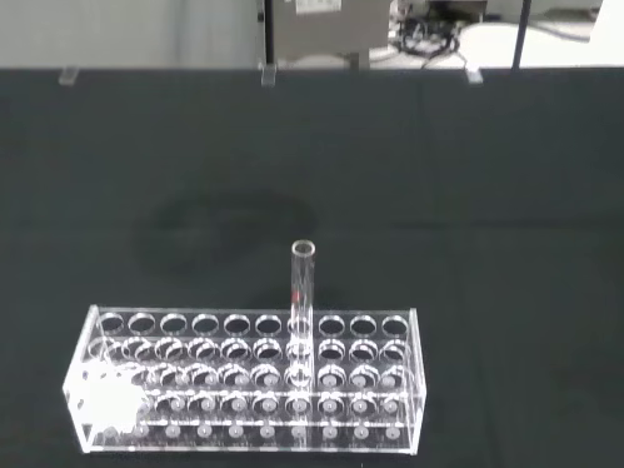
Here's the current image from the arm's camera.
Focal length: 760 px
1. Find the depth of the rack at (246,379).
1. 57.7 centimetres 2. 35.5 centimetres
1
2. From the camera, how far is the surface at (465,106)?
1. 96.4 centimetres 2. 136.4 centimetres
1
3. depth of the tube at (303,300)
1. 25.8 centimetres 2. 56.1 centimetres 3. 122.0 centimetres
2
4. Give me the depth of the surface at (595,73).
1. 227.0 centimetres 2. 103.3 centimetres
2
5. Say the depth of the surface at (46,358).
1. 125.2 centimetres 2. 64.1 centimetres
2
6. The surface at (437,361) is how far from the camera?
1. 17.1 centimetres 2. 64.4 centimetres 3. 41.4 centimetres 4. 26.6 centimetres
2
